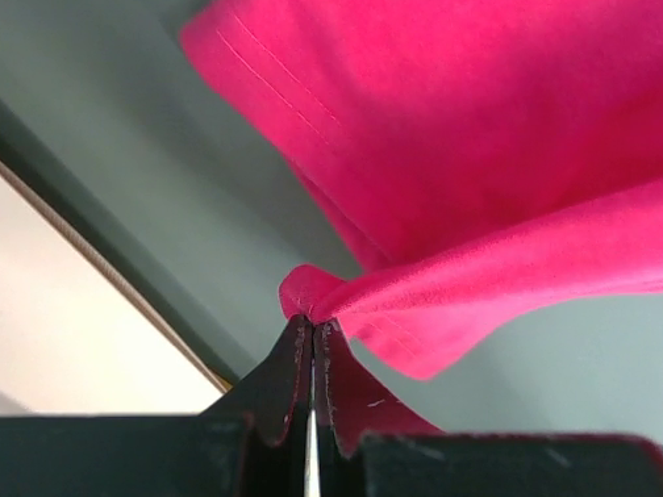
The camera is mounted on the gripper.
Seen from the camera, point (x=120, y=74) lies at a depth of 164 millimeters.
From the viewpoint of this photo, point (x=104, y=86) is 166 millimeters away.
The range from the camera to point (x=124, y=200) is 199 millimeters.
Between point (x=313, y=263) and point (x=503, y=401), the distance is 141 millimeters.
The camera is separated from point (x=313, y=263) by 216 millimeters.
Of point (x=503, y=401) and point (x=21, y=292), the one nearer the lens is point (x=21, y=292).
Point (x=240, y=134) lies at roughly 177 millimeters from the camera.
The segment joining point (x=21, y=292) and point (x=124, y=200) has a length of 52 millimeters.
